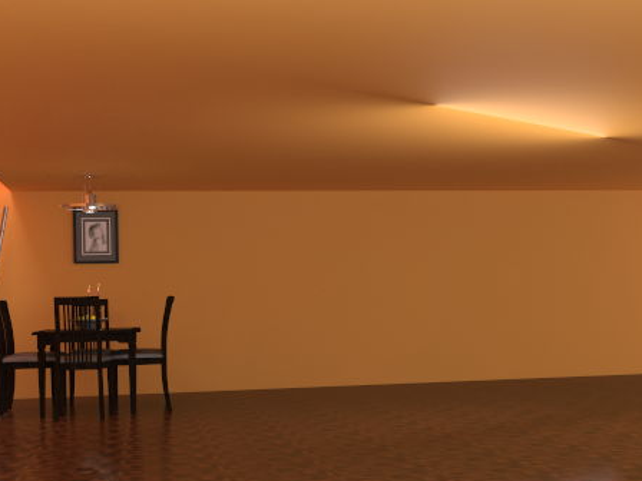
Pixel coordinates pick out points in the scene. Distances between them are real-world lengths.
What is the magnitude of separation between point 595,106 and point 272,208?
4.96 metres

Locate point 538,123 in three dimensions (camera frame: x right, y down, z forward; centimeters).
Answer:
(124, -67, 721)

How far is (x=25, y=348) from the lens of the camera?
10830mm

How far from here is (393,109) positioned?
6.65 m

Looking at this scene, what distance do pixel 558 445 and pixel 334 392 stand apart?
175 inches

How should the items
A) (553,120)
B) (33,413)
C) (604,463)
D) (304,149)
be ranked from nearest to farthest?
1. (604,463)
2. (553,120)
3. (304,149)
4. (33,413)

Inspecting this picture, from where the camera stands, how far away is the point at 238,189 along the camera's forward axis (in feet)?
36.1

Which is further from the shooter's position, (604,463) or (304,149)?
(304,149)

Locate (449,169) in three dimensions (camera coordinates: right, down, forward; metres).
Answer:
(0.97, -0.54, 9.61)

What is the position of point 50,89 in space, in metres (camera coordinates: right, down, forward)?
(-1.22, -0.69, 6.00)

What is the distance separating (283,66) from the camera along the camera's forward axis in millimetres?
5452

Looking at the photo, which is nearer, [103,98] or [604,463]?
[604,463]

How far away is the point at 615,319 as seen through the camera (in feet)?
37.8

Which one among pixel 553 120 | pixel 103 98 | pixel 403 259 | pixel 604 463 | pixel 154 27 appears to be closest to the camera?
pixel 154 27

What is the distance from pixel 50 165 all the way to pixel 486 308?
422cm

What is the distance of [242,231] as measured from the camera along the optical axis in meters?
11.1

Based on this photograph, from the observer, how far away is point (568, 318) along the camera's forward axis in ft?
37.7

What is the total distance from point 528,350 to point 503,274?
727 mm

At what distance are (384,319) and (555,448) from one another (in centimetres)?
542

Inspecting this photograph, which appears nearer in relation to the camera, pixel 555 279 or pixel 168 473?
pixel 168 473

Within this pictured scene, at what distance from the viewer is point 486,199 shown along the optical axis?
1143 centimetres

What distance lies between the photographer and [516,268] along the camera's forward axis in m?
11.4

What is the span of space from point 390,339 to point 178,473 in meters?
5.87
